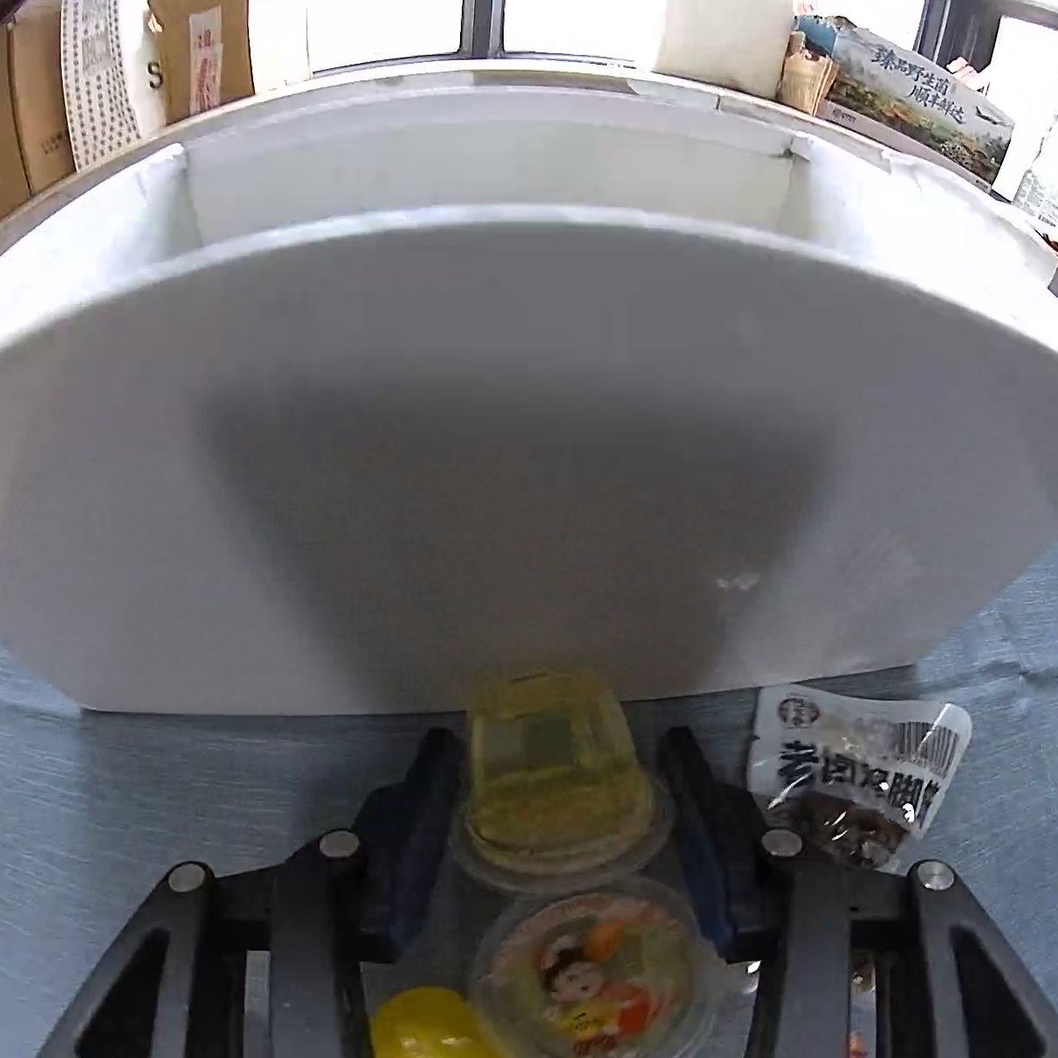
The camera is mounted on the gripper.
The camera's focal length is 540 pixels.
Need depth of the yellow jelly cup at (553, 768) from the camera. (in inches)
Approximately 3.9 in
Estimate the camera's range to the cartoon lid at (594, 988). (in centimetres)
Approximately 8.0 cm
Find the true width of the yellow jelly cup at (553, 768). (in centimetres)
Approximately 3.7 cm
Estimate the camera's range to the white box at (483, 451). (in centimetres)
Approximately 5.8 cm
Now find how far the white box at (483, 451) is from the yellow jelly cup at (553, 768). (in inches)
Approximately 2.5 in
